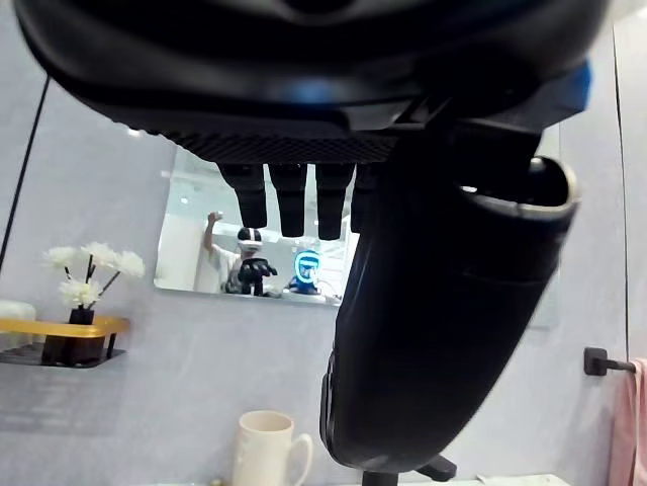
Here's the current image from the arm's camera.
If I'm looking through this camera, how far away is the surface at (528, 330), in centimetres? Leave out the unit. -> 66.6
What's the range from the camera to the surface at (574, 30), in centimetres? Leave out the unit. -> 4.1
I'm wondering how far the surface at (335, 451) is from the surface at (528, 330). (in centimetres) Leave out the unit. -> 73.0
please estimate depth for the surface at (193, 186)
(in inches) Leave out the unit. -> 21.1
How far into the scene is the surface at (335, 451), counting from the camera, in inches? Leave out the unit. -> 3.1
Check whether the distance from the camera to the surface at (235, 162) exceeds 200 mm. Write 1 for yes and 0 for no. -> 0
